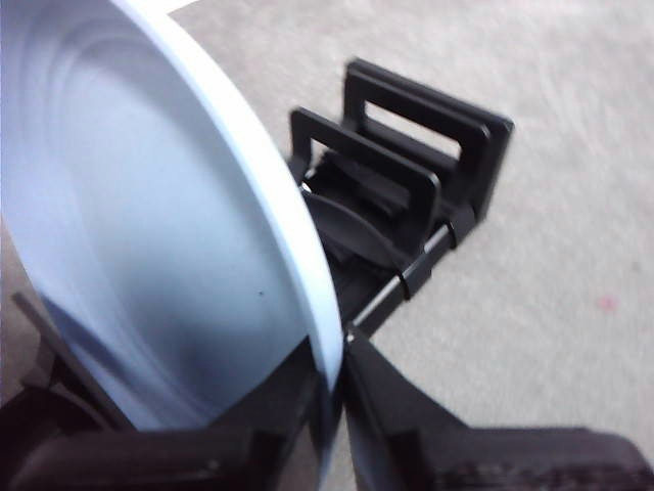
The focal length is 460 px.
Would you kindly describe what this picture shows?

A gripper holds a pale blue plate near a black rack-like object with upright frames, on a light grey surface.

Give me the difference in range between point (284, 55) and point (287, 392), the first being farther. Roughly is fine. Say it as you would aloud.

Thirty-eight centimetres.

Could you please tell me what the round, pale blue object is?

A plate or shallow dish

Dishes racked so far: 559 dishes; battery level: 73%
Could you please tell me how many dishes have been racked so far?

559 dishes

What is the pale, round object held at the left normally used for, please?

Holding or serving food

